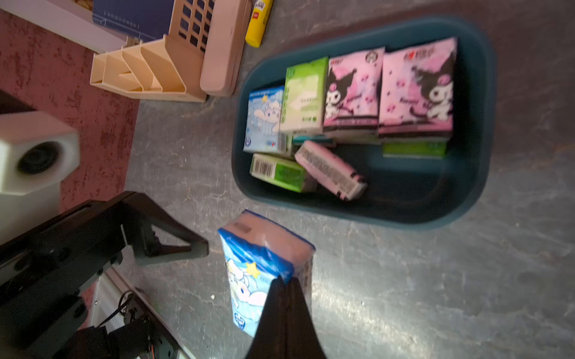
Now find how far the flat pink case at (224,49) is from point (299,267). Around 0.362 metres.
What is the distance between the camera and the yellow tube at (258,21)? Around 0.318 metres.
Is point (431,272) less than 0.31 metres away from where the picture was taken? Yes.
